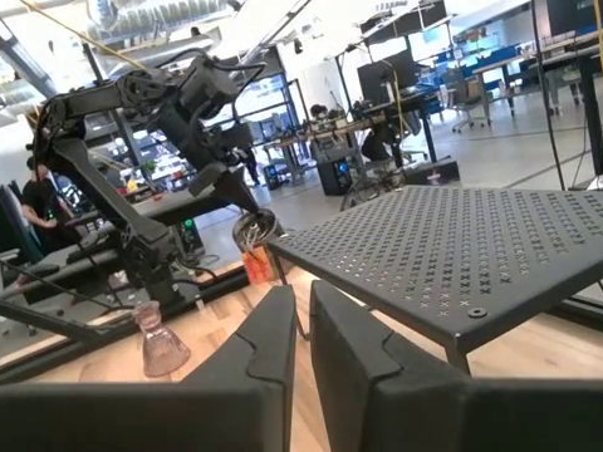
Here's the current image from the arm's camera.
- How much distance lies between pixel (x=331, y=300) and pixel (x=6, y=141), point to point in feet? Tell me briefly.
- approx 21.1 feet
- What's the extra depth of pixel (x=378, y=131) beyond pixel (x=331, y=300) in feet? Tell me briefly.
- Roughly 15.8 feet farther from the camera.
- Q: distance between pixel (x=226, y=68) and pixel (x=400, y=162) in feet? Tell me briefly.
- Around 14.8 feet.
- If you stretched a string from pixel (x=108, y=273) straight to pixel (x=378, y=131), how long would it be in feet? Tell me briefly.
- 13.7 feet
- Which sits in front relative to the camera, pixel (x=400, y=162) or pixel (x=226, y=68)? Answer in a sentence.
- Pixel (x=226, y=68) is the nearer one.
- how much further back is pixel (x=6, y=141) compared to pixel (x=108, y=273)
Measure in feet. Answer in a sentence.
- Depth difference is 12.7 feet.
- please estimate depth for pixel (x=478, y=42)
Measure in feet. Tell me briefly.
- Roughly 17.4 feet.
